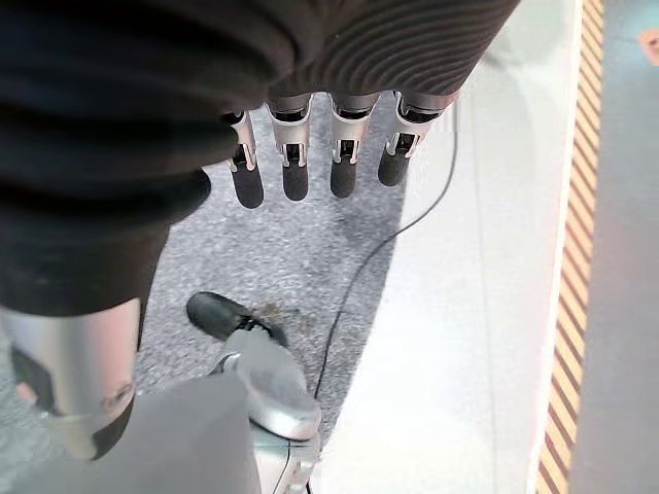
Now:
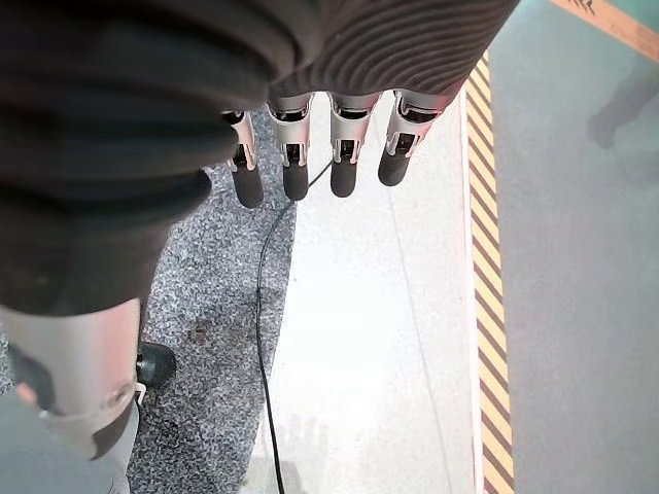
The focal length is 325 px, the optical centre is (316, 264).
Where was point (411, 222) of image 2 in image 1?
[499, 270]
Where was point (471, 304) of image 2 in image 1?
[548, 357]
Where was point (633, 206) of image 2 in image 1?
out of view
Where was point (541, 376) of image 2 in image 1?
[610, 446]
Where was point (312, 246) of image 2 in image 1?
[405, 275]
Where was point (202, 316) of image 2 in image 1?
[310, 315]
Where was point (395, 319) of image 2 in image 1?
[470, 356]
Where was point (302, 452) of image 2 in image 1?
[368, 450]
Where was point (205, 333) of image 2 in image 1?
[310, 329]
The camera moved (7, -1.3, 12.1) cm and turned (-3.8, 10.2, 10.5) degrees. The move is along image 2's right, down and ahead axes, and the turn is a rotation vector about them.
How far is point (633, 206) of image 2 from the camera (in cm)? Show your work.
Same point in image 1: out of view, so can't triangulate
Estimated depth ~ 104.6 cm
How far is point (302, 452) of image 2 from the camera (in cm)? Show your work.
Same point in image 1: (368, 450)
Lens distortion: small
With the camera's turn undone = (368, 450) rotated by (3.8, -10.2, -10.5) degrees = (339, 412)
Parallax in y = 412 - 452 = -40 px
Pixels from centre = 412 - 264 = 148 px
Depth = (focal length * move down - pixels from centre * move ahead) / parallax = (325 * (-1.3) - 148 * 12.1) / (-40) = (-422.5 - 1790.8) / (-40) = -2213.3 / (-40) = 55.3 cm
